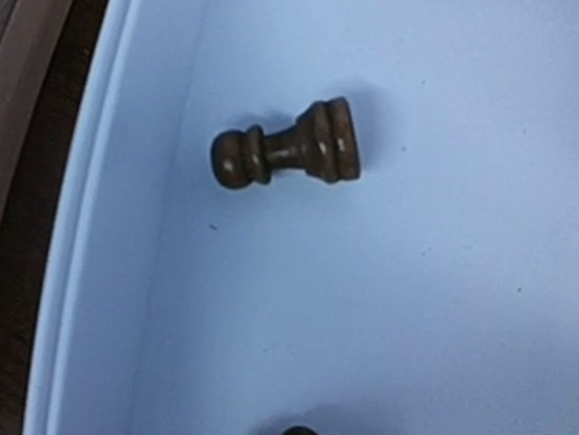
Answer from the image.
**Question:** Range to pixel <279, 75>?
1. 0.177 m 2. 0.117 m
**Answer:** 2

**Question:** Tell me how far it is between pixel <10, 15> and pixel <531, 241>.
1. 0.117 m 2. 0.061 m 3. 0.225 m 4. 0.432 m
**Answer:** 1

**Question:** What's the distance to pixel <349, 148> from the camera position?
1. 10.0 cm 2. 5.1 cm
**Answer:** 1

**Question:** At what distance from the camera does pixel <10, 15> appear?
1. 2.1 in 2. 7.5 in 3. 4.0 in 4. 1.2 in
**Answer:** 3

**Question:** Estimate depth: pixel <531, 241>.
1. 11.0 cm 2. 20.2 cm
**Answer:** 1

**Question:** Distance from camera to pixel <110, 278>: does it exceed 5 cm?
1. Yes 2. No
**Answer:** 1

